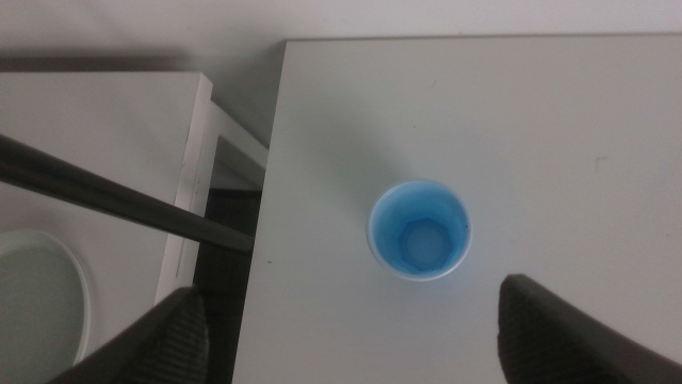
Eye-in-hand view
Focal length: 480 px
**Question:** What distance separates the cup located at x=419, y=230 from the camera? Roughly is fine.
**Answer:** Roughly 40 centimeters.

**Question:** What distance separates the spot at x=270, y=346 from the camera? Roughly is fine.
**Answer:** Roughly 40 centimeters.

**Question:** What distance separates the spot at x=322, y=191 from the camera? Roughly is fine.
**Answer:** Roughly 43 centimeters.

**Question:** What distance separates the spot at x=22, y=186 from the camera? Roughly is fine.
**Answer:** Roughly 21 centimeters.

